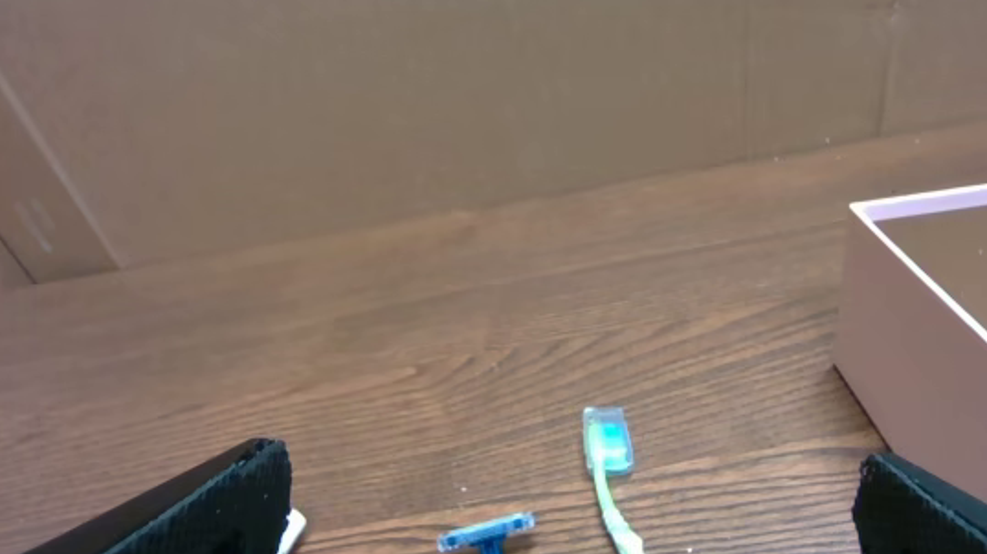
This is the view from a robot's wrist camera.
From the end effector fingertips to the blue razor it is 7.5 inches.
